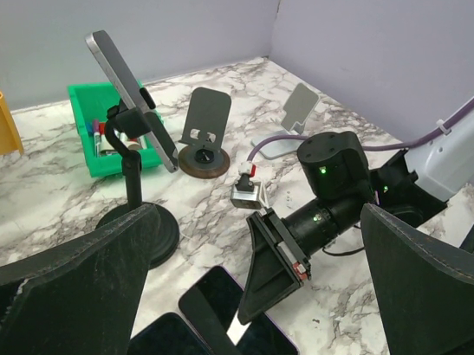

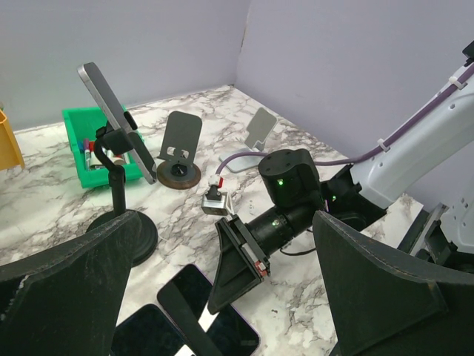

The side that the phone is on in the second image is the left.
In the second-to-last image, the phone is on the left.
